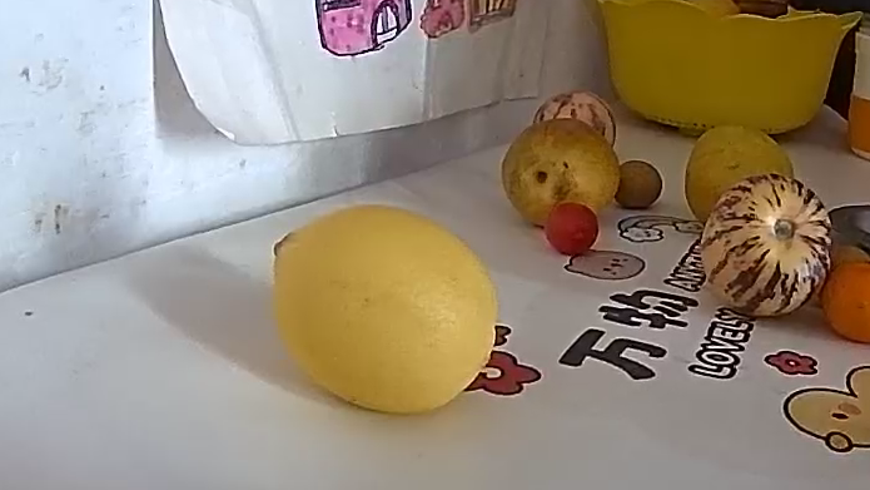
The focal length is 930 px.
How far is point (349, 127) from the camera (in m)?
0.417
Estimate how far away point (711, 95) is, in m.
0.636
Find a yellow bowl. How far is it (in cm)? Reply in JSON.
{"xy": [699, 68], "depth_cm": 62.6}
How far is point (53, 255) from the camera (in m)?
0.287
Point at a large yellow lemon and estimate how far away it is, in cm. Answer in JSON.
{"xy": [386, 305], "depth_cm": 23.1}
